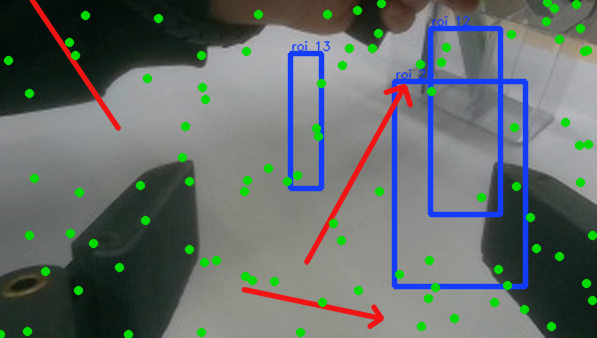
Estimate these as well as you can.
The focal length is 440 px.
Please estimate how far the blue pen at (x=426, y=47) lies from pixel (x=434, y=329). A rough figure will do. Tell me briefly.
Straight-line distance, the blue pen at (x=426, y=47) to pixel (x=434, y=329): 212 millimetres.
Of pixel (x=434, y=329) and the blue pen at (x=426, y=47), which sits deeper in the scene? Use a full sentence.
Of pixel (x=434, y=329) and the blue pen at (x=426, y=47), the one farther from the camera is the blue pen at (x=426, y=47).
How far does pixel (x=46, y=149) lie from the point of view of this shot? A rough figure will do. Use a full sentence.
The camera depth at pixel (x=46, y=149) is 323 millimetres.
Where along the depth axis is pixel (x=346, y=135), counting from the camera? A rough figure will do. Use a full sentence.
From where the picture was taken, pixel (x=346, y=135) is about 328 millimetres away.
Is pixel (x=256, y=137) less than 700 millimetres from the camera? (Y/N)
Y
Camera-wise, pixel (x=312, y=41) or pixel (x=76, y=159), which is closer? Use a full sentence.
Comparing pixel (x=312, y=41) with pixel (x=76, y=159), the nearer to the camera is pixel (x=76, y=159).
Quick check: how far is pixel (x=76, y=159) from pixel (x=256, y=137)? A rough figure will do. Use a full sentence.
A straight line from pixel (x=76, y=159) to pixel (x=256, y=137) would be 131 millimetres long.
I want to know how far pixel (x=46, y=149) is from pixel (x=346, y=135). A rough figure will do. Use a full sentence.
The vector from pixel (x=46, y=149) to pixel (x=346, y=135) has a length of 224 millimetres.
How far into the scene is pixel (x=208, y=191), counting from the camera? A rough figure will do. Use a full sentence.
The depth of pixel (x=208, y=191) is 285 millimetres.
